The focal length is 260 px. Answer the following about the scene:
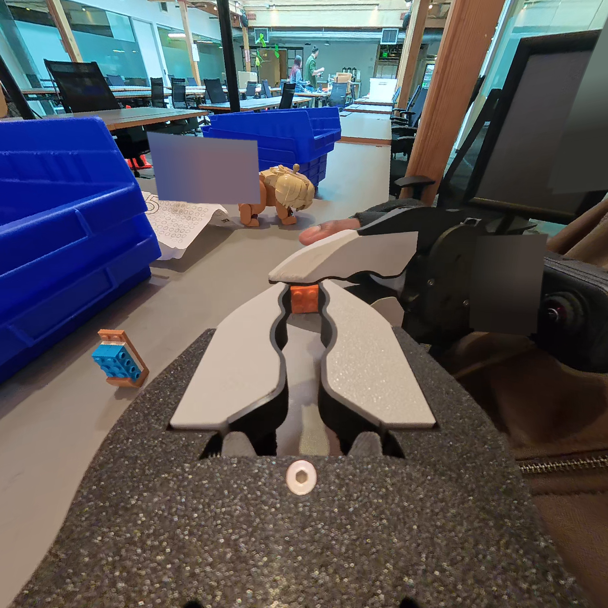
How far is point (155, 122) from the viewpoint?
2041mm

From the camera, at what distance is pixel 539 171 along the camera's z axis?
0.548 meters

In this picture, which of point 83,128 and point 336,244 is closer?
point 336,244

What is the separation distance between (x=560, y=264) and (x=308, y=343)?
0.569 feet

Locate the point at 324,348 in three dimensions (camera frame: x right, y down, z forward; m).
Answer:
(0.018, 0.040, 0.230)

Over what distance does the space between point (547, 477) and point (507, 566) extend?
0.137 metres

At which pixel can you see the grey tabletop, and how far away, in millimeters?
[204, 296], 279 millimeters

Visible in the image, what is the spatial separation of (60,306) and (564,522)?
338 millimetres

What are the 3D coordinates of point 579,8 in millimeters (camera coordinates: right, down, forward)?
(2655, -2857, 2463)

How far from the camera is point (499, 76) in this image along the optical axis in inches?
139.41

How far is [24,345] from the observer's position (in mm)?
185

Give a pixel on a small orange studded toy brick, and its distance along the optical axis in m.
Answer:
(304,298), 0.140 m

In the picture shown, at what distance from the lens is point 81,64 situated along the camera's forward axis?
2280 millimetres

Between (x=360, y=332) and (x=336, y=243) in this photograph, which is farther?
(x=336, y=243)

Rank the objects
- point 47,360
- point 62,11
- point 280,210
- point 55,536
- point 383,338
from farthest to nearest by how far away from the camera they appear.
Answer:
point 62,11
point 280,210
point 47,360
point 55,536
point 383,338

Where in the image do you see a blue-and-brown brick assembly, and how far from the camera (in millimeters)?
(120, 358), 172 millimeters

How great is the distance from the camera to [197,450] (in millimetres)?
58

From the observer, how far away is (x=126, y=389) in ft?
0.632

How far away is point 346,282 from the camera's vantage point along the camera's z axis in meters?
0.227

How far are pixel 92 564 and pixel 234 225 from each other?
0.414m
